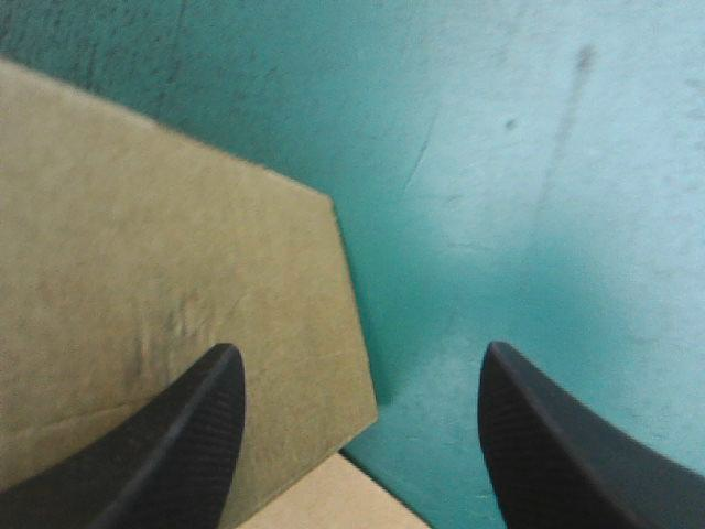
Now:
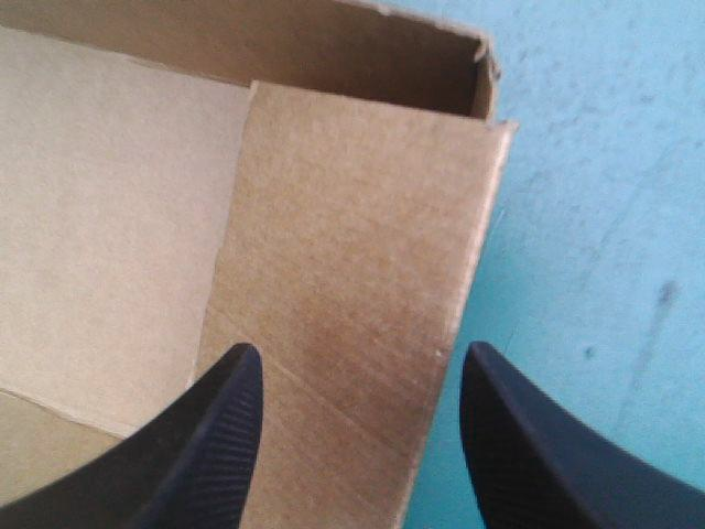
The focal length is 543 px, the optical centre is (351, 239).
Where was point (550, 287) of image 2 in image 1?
[471, 65]
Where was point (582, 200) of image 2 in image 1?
out of view
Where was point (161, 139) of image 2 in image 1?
out of view
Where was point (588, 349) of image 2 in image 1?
[509, 123]
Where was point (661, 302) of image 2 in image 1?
[579, 68]
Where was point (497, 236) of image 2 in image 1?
[419, 22]
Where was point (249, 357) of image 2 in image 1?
on the gripper
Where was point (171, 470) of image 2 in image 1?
on the gripper
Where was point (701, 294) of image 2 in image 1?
[619, 52]
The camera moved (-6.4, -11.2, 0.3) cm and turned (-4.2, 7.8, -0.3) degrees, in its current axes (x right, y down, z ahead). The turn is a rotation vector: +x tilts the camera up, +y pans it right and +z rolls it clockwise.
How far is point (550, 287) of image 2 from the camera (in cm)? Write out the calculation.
Same point in image 1: (471, 65)
Lens distortion: small
With the camera's turn undone = (471, 65) rotated by (4.2, -7.8, 0.3) degrees = (398, 25)
Disparity in y = 25 - 287 = -262 px
Pixels from centre = 25 - 239 = -214 px
Depth = (focal length * move down - pixels from centre * move ahead) / disparity = (543 * (-11.2) - (-214) * 0.3) / (-262) = (-6081.6 - (-64.2)) / (-262) = -6017.4 / (-262) = 23.0 cm
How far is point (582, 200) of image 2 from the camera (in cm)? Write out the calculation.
Same point in image 1: out of view, so can't triangulate
Depth ~ 22.6 cm
